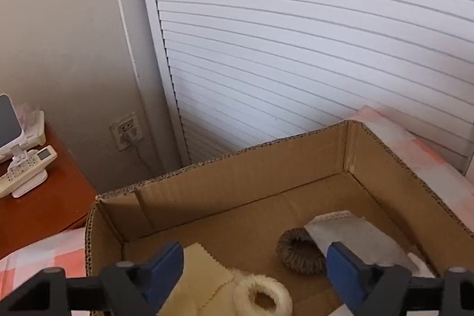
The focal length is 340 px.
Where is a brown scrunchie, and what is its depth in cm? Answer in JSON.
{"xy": [300, 252], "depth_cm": 25.4}
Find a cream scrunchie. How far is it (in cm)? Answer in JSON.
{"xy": [261, 301], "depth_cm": 23.9}
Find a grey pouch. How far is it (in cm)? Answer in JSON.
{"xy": [353, 234], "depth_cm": 24.1}
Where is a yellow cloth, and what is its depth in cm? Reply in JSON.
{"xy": [194, 282], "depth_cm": 24.7}
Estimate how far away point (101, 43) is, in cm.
71.3
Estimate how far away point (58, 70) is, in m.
0.666
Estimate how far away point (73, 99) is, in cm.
72.8
